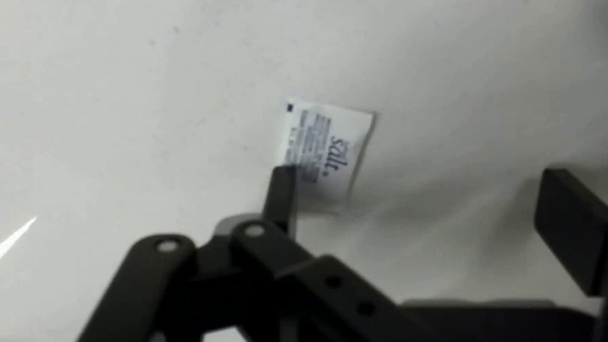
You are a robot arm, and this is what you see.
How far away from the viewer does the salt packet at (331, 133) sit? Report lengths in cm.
About 15.5 cm.
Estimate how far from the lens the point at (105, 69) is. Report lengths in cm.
About 14.6 cm.
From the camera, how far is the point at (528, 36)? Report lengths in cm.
About 14.1 cm.
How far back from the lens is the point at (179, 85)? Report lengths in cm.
About 14.8 cm.
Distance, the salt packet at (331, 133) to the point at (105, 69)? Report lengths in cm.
About 6.9 cm.
